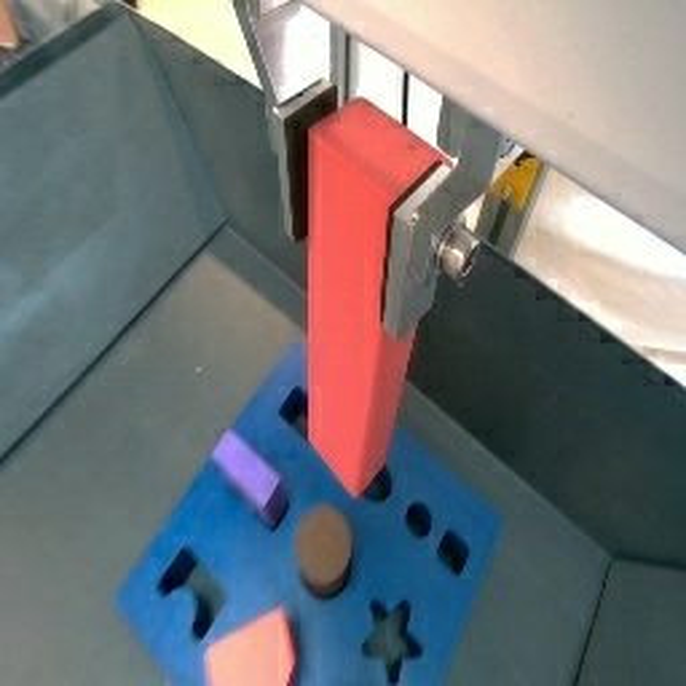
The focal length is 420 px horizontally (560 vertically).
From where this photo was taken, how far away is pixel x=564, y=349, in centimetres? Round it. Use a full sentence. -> Pixel x=564, y=349 sits 34 centimetres from the camera.
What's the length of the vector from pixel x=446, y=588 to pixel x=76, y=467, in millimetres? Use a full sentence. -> The distance of pixel x=446, y=588 from pixel x=76, y=467 is about 365 millimetres.
